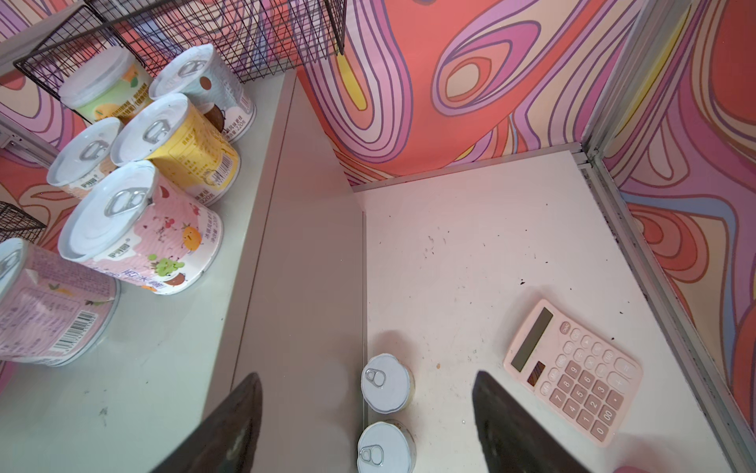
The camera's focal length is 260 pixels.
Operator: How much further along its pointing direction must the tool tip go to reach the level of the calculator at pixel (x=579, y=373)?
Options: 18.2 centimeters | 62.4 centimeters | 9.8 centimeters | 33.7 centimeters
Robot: 18.2 centimeters
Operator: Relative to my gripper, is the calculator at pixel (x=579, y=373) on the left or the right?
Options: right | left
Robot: right
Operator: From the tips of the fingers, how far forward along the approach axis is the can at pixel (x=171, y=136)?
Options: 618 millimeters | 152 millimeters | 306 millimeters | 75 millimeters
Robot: 152 millimeters
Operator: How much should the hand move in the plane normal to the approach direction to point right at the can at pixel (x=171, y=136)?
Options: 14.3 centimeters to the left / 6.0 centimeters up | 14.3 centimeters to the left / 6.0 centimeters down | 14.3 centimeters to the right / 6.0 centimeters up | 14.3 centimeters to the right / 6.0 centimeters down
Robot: 14.3 centimeters to the left / 6.0 centimeters up
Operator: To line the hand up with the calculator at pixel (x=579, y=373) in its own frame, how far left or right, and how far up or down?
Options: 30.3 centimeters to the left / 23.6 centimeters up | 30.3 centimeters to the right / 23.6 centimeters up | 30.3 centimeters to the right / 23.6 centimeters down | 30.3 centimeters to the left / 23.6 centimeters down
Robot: 30.3 centimeters to the right / 23.6 centimeters down
